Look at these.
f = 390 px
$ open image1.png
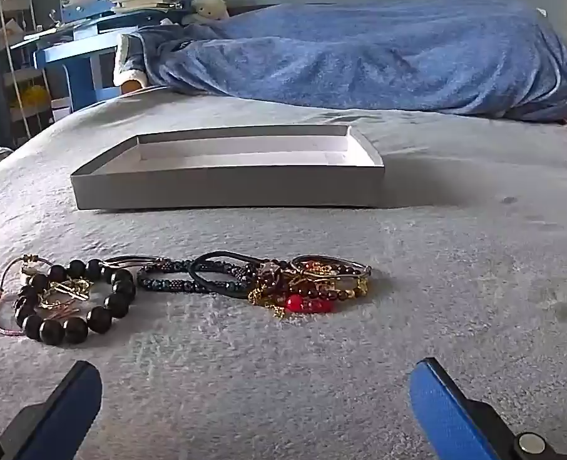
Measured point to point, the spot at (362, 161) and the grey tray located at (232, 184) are 0.166 meters apart.
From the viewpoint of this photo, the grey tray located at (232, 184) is 0.325 meters away.
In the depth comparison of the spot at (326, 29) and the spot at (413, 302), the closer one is the spot at (413, 302).
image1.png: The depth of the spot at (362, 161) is 0.420 meters.
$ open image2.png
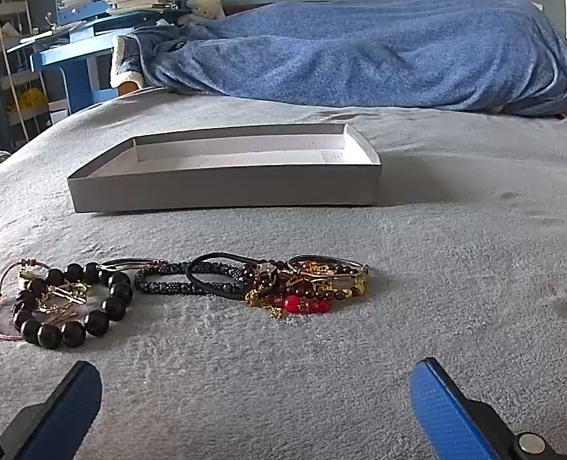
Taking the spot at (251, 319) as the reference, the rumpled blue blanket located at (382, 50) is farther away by 0.758 meters.
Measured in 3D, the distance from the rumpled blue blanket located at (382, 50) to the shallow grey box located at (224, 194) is 0.851 meters.
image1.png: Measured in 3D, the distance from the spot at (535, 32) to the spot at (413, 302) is 1.037 meters.
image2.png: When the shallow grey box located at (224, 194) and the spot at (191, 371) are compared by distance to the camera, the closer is the spot at (191, 371).
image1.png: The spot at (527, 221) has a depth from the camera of 0.310 meters.
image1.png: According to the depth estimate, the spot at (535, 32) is 0.789 meters from the camera.
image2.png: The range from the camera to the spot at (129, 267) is 0.230 meters.
